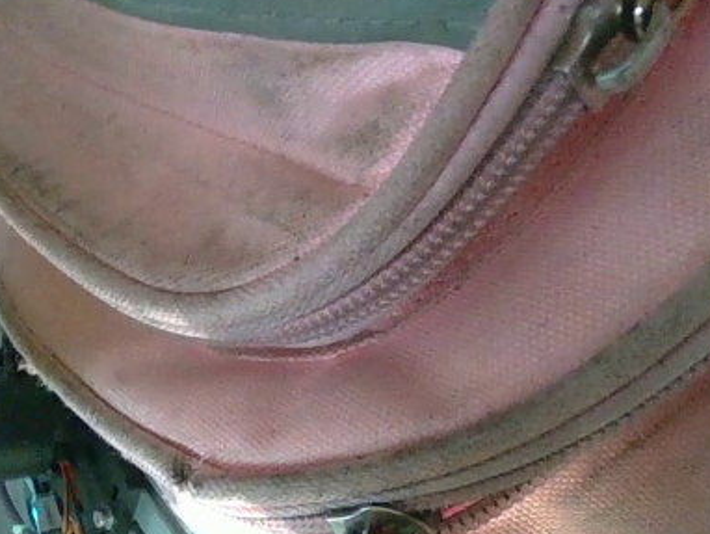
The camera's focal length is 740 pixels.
Along the camera's viewing axis, pixel (619, 285) is 8.1 centimetres out.
Measured from the camera, pixel (365, 294) is 9.3 centimetres away.
Taking depth into account, pixel (39, 436) and pixel (530, 328) are 41.9 centimetres apart.
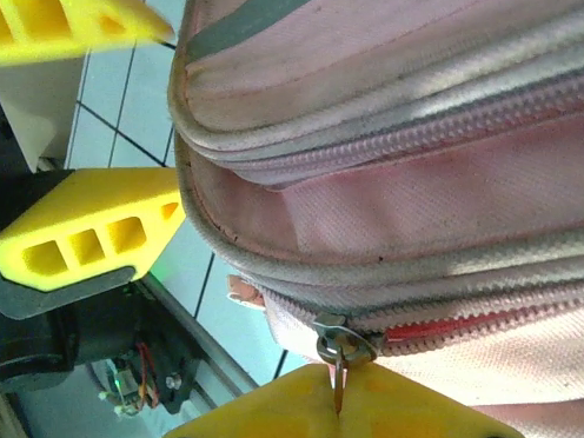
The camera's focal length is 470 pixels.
Along the camera's viewing axis, pixel (186, 309) is 40.3 centimetres out.
Measured from the camera, pixel (371, 240) is 8.9 centimetres away.
Taking depth into account, pixel (124, 128) and pixel (371, 240) are 44.1 centimetres apart.
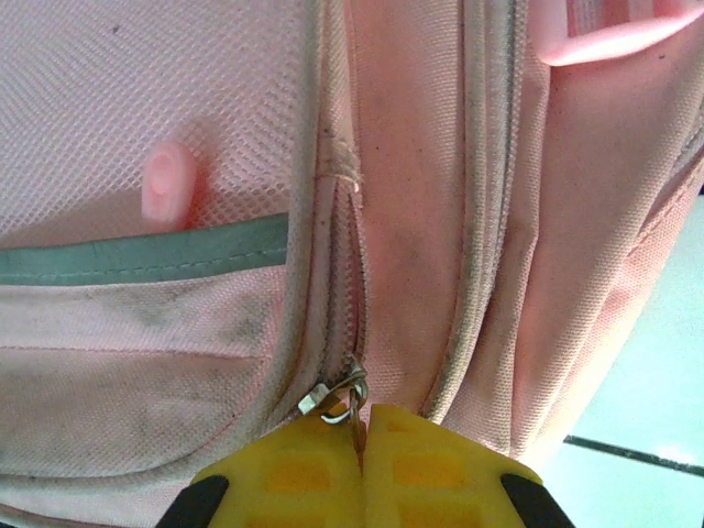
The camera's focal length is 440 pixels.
Along the camera's viewing axis, pixel (252, 453) is 7.0 centimetres out.
Measured from the camera, pixel (144, 268) is 12.2 centimetres away.
Taking depth into account, pixel (144, 268) and pixel (189, 30) are 6.8 centimetres apart.
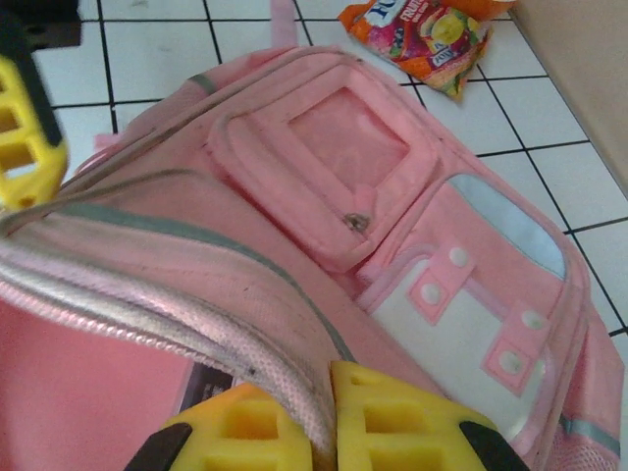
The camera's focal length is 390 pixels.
Along the camera's viewing axis, pixel (413, 21) is 41.3 centimetres out.
Measured from the camera, pixel (588, 181) is 41.9 centimetres away.
Taking depth into account, pixel (590, 201) and pixel (281, 35) are 37.1 centimetres apart.
